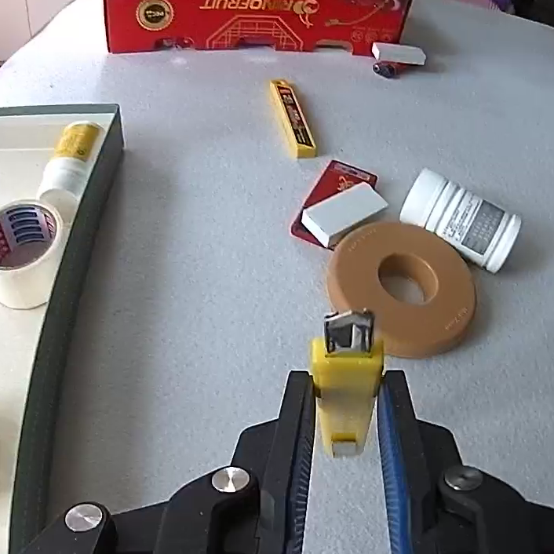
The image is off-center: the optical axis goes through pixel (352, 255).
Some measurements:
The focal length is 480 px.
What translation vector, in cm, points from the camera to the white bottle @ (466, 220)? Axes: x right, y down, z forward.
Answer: (7.1, -2.6, 27.2)
